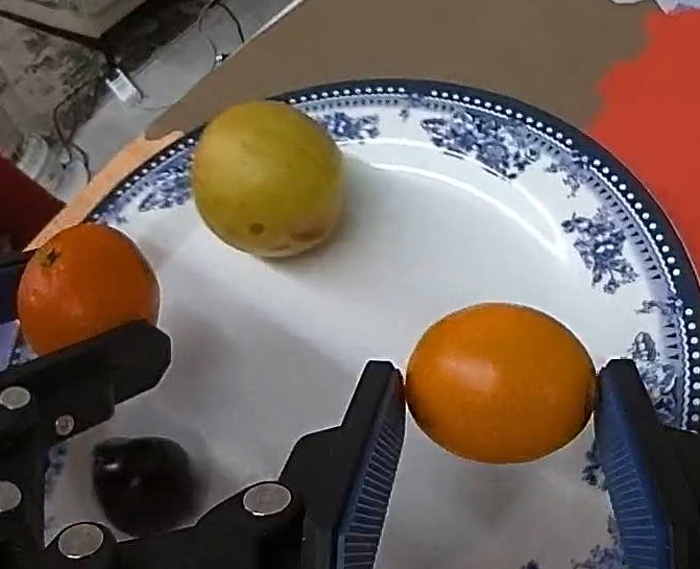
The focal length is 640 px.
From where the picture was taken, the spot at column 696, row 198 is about 18.4 centimetres away.
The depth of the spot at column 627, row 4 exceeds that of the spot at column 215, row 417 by 6.8 centimetres.
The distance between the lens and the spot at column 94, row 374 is 13.7 centimetres.
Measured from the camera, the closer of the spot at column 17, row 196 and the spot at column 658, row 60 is the spot at column 658, row 60.
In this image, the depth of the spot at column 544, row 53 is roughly 24.3 centimetres.
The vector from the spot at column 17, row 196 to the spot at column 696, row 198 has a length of 39.3 centimetres.
